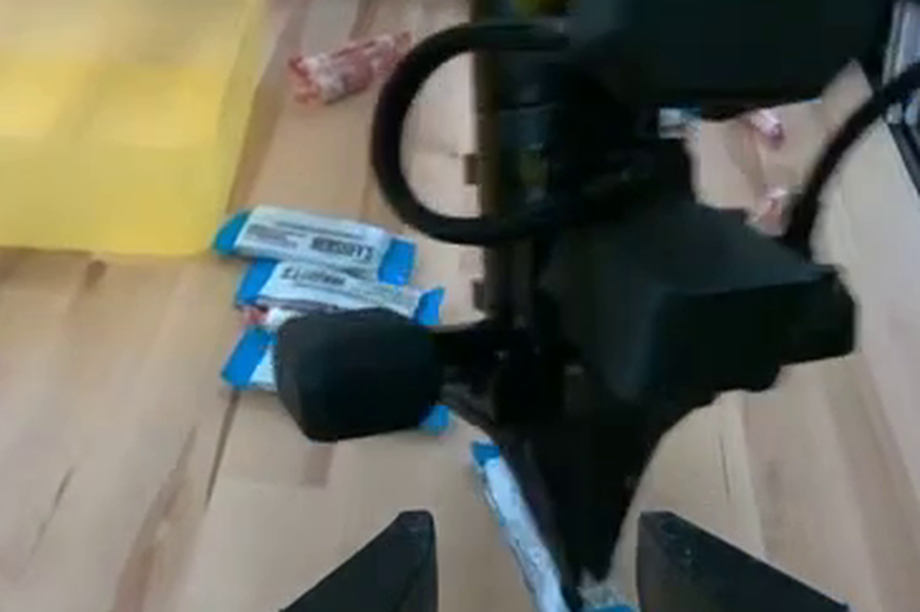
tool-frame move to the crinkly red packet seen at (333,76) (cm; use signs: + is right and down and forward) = (-9, -7, 42)
